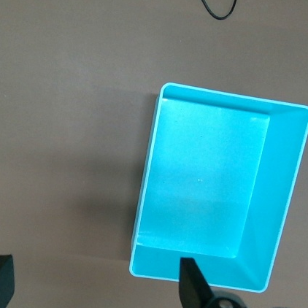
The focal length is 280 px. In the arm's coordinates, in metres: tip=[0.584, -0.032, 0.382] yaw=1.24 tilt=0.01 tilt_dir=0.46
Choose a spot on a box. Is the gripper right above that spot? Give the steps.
Box: pixel (280, 197)
Spot straight below the gripper: (108, 168)
Offset right in the picture ≈ 0.281 m
Offset up in the picture ≈ -0.038 m
Picture right, in the arm's axes = (cos(yaw), sin(yaw)) = (cos(1.24), sin(1.24)) = (0.325, 0.946)
Picture up, in the arm's axes = (-sin(yaw), cos(yaw)) = (-0.946, 0.325)
Move = offset right × picture right + offset up × picture up = 0.281 × (0.325, 0.946) + (-0.038) × (-0.946, 0.325) = (0.127, 0.253) m
Goal = tip + move = (0.584, -0.032) + (0.127, 0.253) = (0.711, 0.221) m
Distance to move = √(0.127² + 0.253²) = 0.283 m
Lined up (within 0.02 m)? 0.283 ≥ 0.02, so no
